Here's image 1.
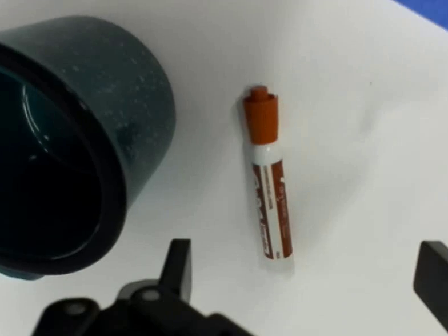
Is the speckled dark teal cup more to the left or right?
Left
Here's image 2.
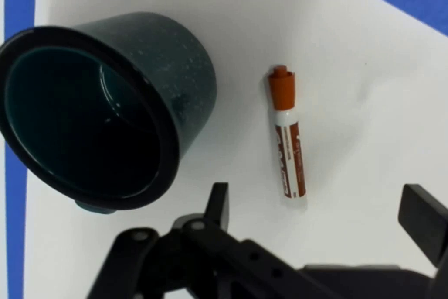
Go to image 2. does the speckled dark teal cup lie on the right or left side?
Left
